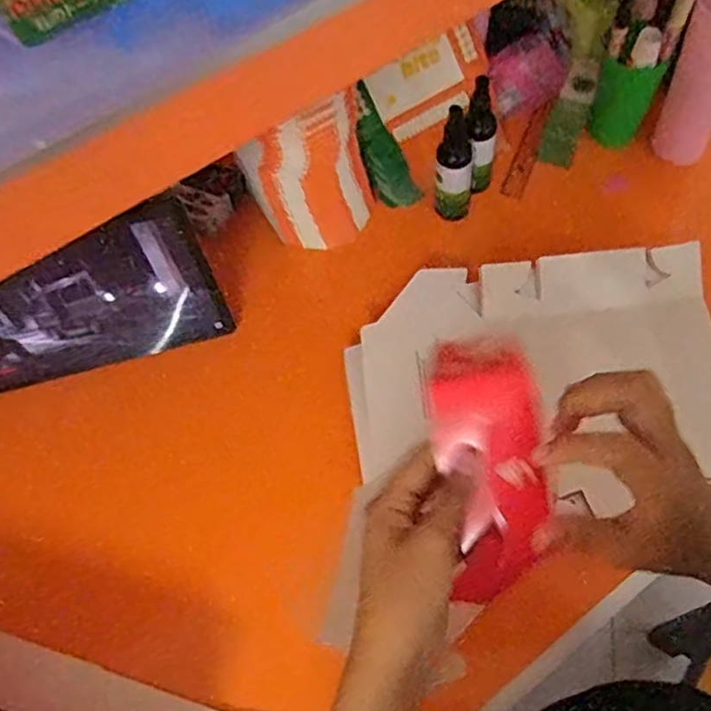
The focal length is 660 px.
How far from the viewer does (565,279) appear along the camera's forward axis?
65.8cm

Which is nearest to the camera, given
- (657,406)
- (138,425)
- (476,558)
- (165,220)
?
(657,406)

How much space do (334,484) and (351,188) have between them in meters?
0.329

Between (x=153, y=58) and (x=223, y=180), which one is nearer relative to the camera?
(x=153, y=58)

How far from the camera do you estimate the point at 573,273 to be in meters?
0.656

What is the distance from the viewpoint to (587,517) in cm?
35.9

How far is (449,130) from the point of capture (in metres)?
0.676

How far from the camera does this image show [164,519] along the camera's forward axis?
28.69 inches

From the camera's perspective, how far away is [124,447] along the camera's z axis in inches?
28.50

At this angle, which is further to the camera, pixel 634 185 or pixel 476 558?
pixel 634 185

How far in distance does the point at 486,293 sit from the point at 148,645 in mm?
507

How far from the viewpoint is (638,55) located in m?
0.682

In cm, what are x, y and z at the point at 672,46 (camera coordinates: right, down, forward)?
(31.1, -29.7, 66.5)

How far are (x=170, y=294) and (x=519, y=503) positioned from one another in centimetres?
40.2

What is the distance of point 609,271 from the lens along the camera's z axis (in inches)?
25.85

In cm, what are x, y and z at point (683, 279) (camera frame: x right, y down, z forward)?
(32.5, -7.4, 63.8)

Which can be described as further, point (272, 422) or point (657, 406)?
point (272, 422)

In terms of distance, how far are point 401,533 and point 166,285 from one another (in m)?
0.381

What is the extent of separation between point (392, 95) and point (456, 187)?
0.402 feet

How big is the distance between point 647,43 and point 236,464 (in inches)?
24.13

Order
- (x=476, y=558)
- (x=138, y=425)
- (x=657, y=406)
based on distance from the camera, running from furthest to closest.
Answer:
1. (x=138, y=425)
2. (x=476, y=558)
3. (x=657, y=406)

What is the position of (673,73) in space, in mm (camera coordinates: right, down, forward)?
(326, -283, 689)

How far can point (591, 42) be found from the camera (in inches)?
30.10
